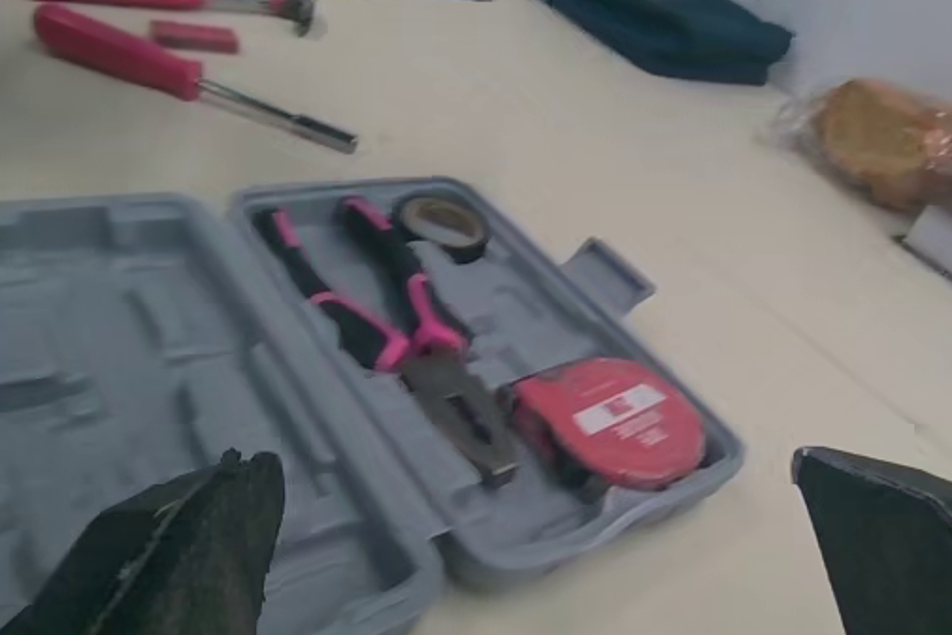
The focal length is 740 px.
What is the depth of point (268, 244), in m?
0.288
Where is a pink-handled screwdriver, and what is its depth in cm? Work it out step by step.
Location: (74, 36)
Edge pixels: (35, 21), (356, 148)
Size in pixels = sqrt((356 - 35)^2 + (148 - 21)^2) = 345 px
True size ≈ 17.1 cm
Distance from the camera = focal length * true size / size in pixels = 740 * 17.1 / 345 = 36.7 cm
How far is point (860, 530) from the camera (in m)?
0.084
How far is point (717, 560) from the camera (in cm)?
25.0
